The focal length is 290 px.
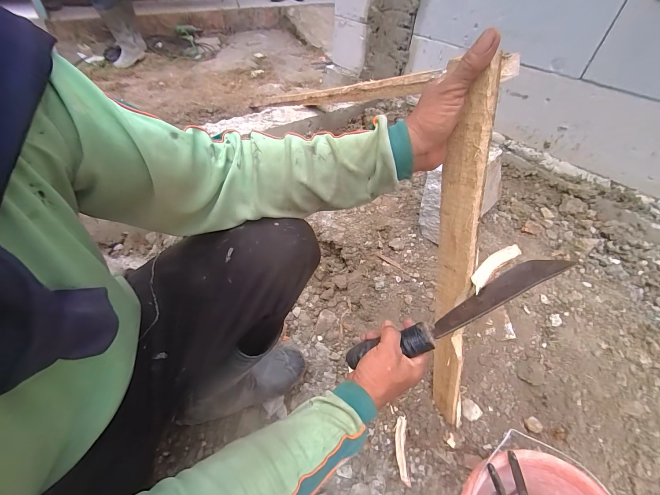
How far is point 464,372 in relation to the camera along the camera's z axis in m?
0.655

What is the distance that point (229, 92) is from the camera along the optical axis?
6.660 ft

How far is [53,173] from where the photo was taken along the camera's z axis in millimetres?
219

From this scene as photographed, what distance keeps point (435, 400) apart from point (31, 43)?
29.90 inches

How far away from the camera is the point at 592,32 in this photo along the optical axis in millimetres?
720

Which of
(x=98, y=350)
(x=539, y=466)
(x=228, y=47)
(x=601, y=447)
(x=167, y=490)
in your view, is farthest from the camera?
(x=228, y=47)

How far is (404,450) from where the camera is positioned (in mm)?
585

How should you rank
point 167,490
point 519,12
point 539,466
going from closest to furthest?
point 167,490 → point 539,466 → point 519,12

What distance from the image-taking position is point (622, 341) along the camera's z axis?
2.018 feet

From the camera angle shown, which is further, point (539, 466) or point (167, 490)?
point (539, 466)

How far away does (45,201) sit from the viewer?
0.217 m

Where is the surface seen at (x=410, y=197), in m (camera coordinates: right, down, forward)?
(0.245, -0.151, 0.898)

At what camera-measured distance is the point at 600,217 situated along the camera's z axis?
0.791 meters

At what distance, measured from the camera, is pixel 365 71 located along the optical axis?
129.1cm

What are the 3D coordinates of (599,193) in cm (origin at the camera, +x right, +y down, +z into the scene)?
(74.2, -15.0, 81.0)

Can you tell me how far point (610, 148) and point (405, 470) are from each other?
3.111ft

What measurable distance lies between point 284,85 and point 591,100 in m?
1.828

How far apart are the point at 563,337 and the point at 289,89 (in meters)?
2.093

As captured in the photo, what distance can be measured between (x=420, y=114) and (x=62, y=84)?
31.7 centimetres

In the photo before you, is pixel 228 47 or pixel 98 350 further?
pixel 228 47

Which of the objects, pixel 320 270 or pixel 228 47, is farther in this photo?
pixel 228 47

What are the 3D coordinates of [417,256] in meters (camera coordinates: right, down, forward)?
(0.226, 0.022, 0.760)

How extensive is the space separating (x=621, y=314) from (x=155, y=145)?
93.2 cm
